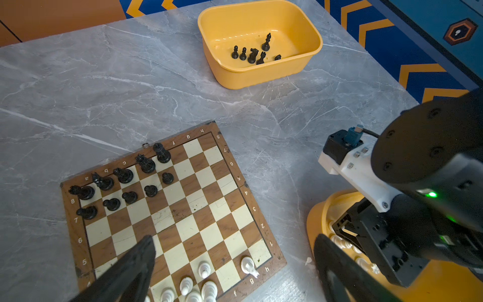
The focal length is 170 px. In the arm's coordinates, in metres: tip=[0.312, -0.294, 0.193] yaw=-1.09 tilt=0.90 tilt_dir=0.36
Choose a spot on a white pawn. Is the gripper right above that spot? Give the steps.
White pawn: pixel (187, 282)
Spot straight below the gripper: (216, 236)
Error right in the picture ≈ -0.035 m
Error up in the picture ≈ -0.047 m
Picture right, in the arm's axes = (cos(yaw), sin(yaw)) = (cos(-1.09), sin(-1.09)) = (0.462, -0.887)
Picture up, in the arm's axes = (-sin(yaw), cos(yaw)) = (0.887, 0.462)
Move = error right × picture right + error up × picture up = -0.035 × (0.462, -0.887) + (-0.047) × (0.887, 0.462) = (-0.058, 0.009) m
Goal = tip + move = (0.312, -0.294) + (-0.058, 0.009) = (0.254, -0.285) m
Length of the move = √((-0.058)² + 0.009²) = 0.059 m
Lined up (within 0.02 m)? 0.059 ≥ 0.02, so no
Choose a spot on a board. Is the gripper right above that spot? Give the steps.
Board: pixel (203, 220)
Spot straight below the gripper: (216, 236)
Error right in the picture ≈ -0.019 m
Error up in the picture ≈ 0.019 m
Picture right, in the arm's axes = (cos(yaw), sin(yaw)) = (cos(-1.09), sin(-1.09)) = (0.462, -0.887)
Picture up, in the arm's axes = (-sin(yaw), cos(yaw)) = (0.887, 0.462)
Move = error right × picture right + error up × picture up = -0.019 × (0.462, -0.887) + 0.019 × (0.887, 0.462) = (0.008, 0.026) m
Goal = tip + move = (0.312, -0.294) + (0.008, 0.026) = (0.320, -0.268) m
Length of the move = √(0.008² + 0.026²) = 0.027 m
Lined up (within 0.02 m)? 0.027 ≥ 0.02, so no
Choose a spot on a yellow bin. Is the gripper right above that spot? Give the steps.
Yellow bin: pixel (240, 24)
Spot straight below the gripper: (216, 236)
Error right in the picture ≈ 0.038 m
Error up in the picture ≈ 0.412 m
Picture right, in the arm's axes = (cos(yaw), sin(yaw)) = (cos(-1.09), sin(-1.09)) = (0.462, -0.887)
Picture up, in the arm's axes = (-sin(yaw), cos(yaw)) = (0.887, 0.462)
Move = error right × picture right + error up × picture up = 0.038 × (0.462, -0.887) + 0.412 × (0.887, 0.462) = (0.383, 0.157) m
Goal = tip + move = (0.312, -0.294) + (0.383, 0.157) = (0.695, -0.137) m
Length of the move = √(0.383² + 0.157²) = 0.414 m
Lined up (within 0.02 m)? 0.414 ≥ 0.02, so no
